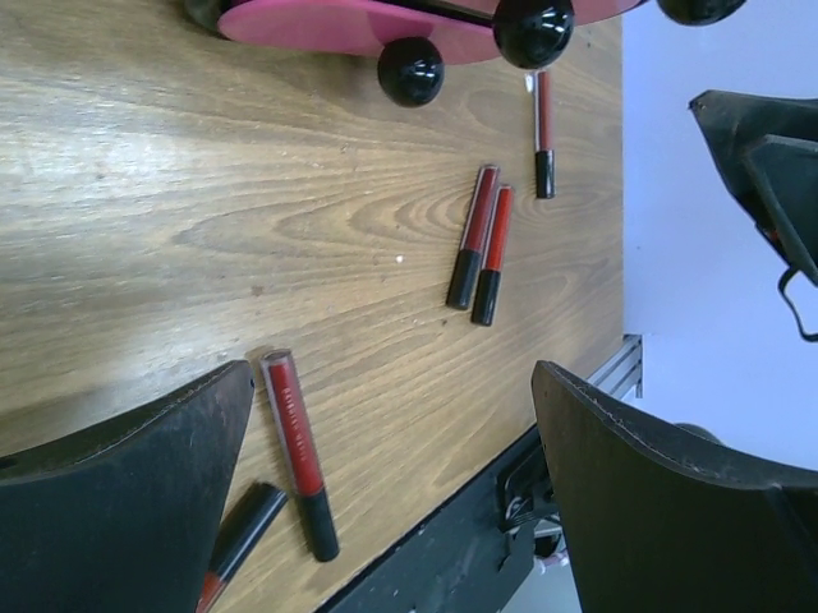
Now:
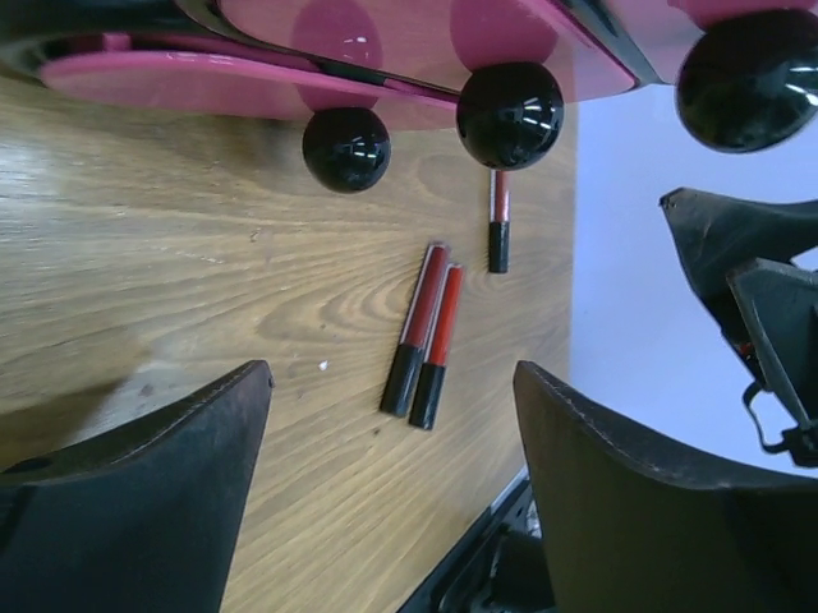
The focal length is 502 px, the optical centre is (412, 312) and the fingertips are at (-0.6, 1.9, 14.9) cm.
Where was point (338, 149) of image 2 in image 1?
[405, 71]
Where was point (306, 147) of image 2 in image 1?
[380, 73]
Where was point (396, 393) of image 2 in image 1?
[459, 290]
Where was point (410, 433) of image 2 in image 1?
[473, 330]
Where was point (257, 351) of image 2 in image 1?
[349, 240]
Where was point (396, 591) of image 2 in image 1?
[467, 464]
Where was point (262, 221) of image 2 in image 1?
[349, 138]
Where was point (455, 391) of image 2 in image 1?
[511, 301]
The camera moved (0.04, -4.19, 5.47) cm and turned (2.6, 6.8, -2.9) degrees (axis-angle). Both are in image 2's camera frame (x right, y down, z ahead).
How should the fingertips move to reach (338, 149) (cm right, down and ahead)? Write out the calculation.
Match in image 1: (405, 71)
Lens distortion: small
Corrected for the turn = (405, 71) rotated by (-2.6, -6.8, 2.9) degrees = (357, 95)
Parallax in y = 95 - 149 = -54 px
Pixels from centre = 95 - 312 = -217 px
Depth = (focal length × move down - pixels from centre × move ahead) / parallax = (502 × (-4.19) - (-217) × 5.47) / (-54) = (-2103.38 - (-1186.99)) / (-54) = -916.39 / (-54) = 17.0 cm
Right of the camera = (x - centre x) × depth / focal length = (338 - 412) × 17.0 / 502 = -2.5 cm
Down from the camera = (y - centre y) × depth / focal length = (149 - 312) × 17.0 / 502 = -5.5 cm
From the fingertips = (right, down, depth) - fingertips = (-2.5, -5.5, 17.0) - (-0.6, 1.9, 14.9) = (-1.9, -7.4, 2.1) cm
Would the fingertips close on that exact spot? no
